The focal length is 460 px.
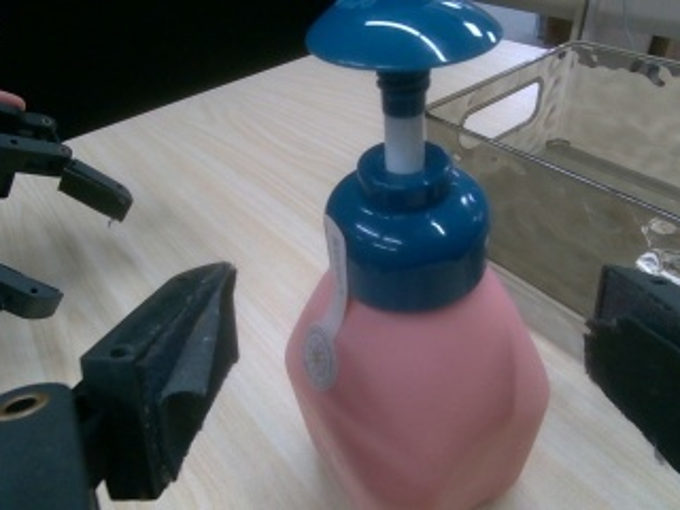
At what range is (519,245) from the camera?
0.24 m

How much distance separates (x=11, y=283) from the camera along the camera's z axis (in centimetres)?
22.4

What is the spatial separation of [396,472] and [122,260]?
0.827 feet

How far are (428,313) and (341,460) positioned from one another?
5.6 cm

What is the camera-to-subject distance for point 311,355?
0.404 feet

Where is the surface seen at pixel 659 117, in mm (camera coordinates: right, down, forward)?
(210, -90, 288)

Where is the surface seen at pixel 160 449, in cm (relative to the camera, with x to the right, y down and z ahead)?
(-2.7, 2.9, 7.0)

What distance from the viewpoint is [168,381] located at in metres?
0.07

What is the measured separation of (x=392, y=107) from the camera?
0.279 feet

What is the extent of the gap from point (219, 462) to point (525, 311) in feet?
0.54

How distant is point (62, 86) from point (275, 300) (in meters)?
0.57

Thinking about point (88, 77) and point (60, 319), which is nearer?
point (60, 319)

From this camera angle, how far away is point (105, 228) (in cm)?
33.6

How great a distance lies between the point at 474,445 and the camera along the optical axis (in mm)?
118

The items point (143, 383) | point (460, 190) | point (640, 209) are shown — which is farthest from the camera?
point (640, 209)

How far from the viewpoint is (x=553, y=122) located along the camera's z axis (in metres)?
0.34

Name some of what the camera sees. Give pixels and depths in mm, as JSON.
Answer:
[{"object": "bottle", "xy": [419, 372], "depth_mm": 106}]

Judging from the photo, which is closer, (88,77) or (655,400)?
(655,400)
